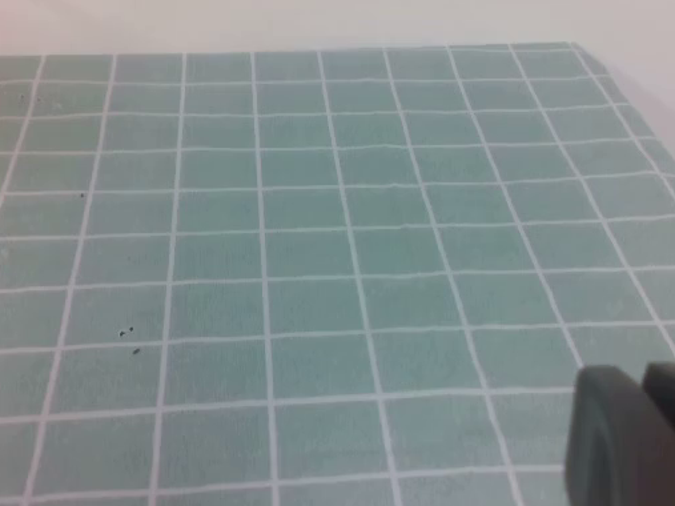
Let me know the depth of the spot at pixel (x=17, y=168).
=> about 53.5 cm
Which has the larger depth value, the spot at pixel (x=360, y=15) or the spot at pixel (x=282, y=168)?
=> the spot at pixel (x=360, y=15)
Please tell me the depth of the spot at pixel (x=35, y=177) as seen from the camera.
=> about 52.8 cm
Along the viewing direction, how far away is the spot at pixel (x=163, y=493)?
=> about 34.5 cm
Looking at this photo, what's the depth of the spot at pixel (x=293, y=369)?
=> about 40.8 cm
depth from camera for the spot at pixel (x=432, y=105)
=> about 65.1 cm
